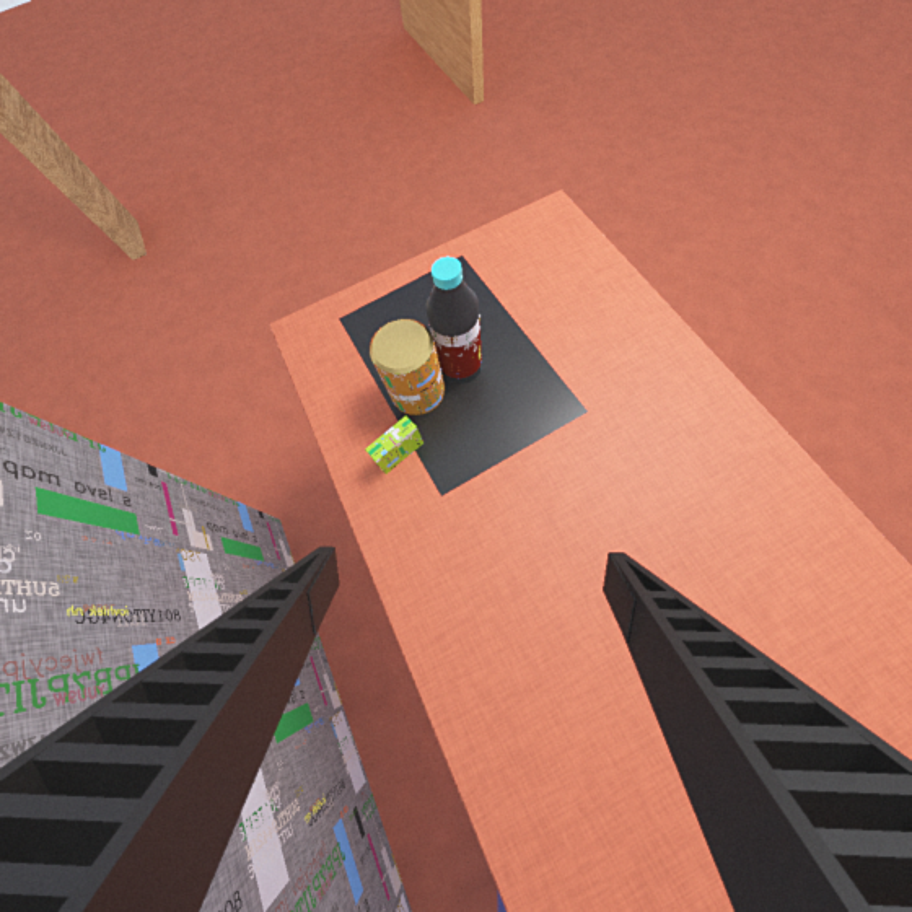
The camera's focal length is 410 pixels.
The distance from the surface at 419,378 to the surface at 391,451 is 4 in.
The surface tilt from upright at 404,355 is 90°.
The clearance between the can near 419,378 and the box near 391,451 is 1 in.
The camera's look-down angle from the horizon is 68°.
